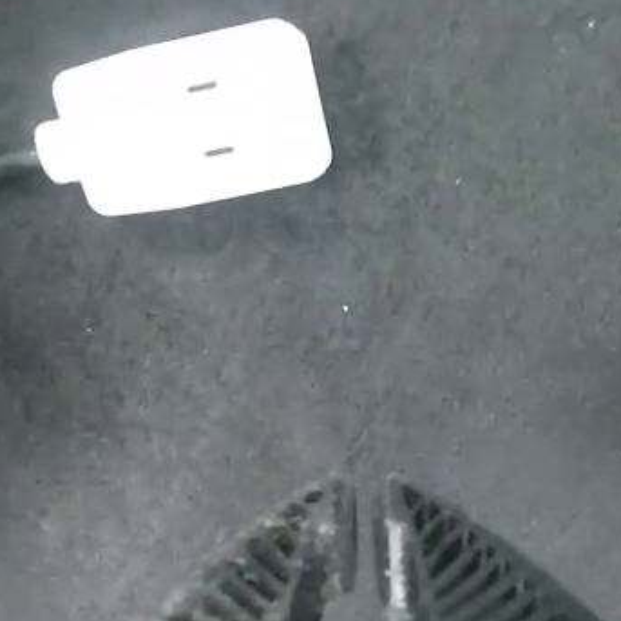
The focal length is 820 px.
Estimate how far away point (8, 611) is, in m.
0.206
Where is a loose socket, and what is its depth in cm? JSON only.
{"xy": [189, 118], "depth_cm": 16.0}
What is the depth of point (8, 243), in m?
0.181
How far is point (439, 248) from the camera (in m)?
0.188
